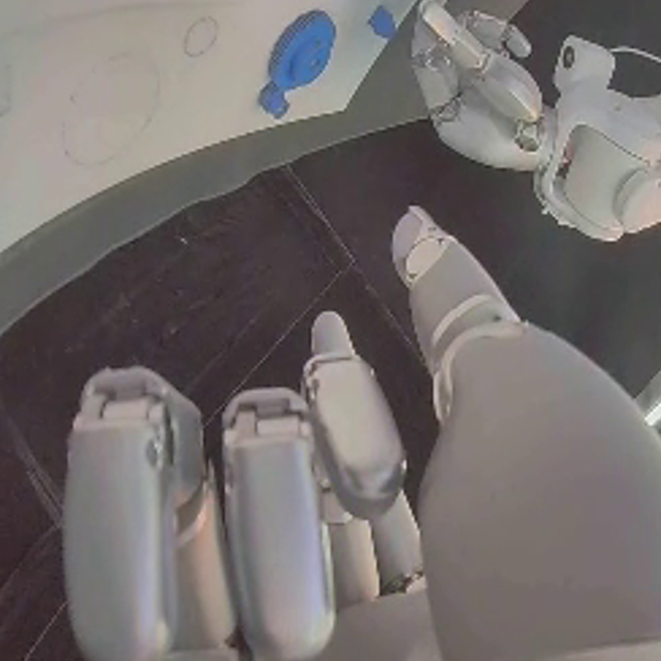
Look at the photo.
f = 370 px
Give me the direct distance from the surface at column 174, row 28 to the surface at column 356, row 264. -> The distance is about 818 millimeters.
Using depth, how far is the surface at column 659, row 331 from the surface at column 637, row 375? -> Estimated: 151 millimeters.
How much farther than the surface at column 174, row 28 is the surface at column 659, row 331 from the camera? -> Roughly 710 millimeters.
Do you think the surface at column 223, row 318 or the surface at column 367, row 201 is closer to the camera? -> The surface at column 223, row 318 is nearer.
